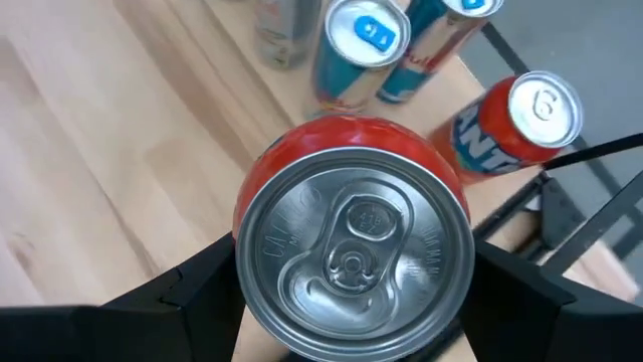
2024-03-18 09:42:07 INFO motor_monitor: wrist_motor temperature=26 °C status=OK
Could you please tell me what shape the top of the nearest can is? The top of the nearest can is round.
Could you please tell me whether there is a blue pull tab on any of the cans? Yes, there is.
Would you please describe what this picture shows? A red can with a silver top is held between black gripper fingers, with several other drink cans standing on a light wooden surface behind it.
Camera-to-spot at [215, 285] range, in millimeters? Seen from the camera, the spot at [215, 285] lies at a depth of 73 mm.
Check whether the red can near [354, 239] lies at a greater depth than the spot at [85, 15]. No.
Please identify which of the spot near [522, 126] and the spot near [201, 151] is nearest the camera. Looking at the spot near [522, 126] and the spot near [201, 151], the camera sits closer to the spot near [522, 126].
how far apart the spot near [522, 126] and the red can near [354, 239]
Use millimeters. Taking depth into account, the spot near [522, 126] and the red can near [354, 239] are 194 mm apart.
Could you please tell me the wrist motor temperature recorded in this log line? The recorded wrist motor temperature is 26 °C.
